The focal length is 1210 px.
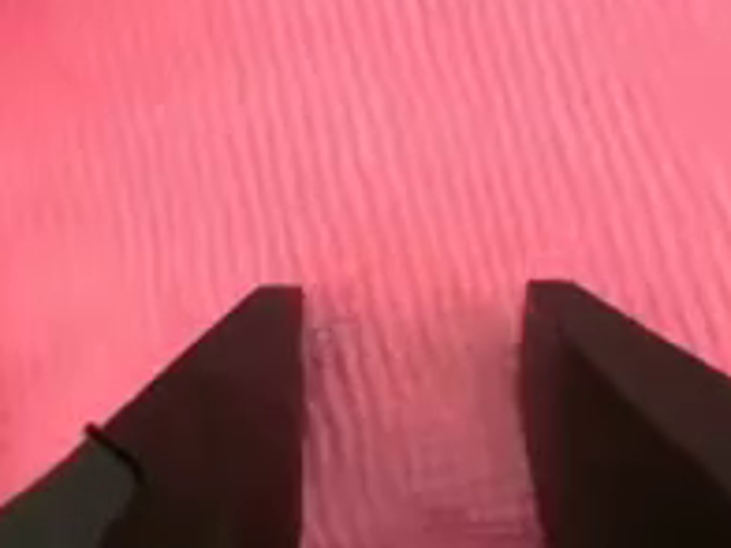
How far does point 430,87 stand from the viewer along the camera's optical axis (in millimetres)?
126

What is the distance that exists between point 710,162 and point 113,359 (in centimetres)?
6.2

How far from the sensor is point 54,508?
2.61 inches

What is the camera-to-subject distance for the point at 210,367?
8.7 cm

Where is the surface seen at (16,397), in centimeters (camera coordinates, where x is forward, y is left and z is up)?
(12.3, 3.5, -1.2)

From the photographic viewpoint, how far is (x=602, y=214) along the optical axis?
0.12 m

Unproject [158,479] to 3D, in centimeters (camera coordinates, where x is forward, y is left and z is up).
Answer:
(7.0, 1.2, -1.1)

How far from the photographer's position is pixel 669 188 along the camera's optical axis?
0.12 metres

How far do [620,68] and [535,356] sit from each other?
3.7 centimetres

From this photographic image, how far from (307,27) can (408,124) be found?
0.02 m

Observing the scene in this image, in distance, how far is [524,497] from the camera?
11.6 cm

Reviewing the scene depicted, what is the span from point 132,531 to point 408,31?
3.00 inches

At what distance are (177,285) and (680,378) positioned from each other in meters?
0.06

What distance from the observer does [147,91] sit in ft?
0.42

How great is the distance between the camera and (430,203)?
123 mm

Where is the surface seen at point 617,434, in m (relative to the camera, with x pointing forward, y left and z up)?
(0.084, -0.017, -0.010)

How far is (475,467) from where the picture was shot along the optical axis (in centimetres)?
11.6

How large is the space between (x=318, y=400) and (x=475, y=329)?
0.054 feet
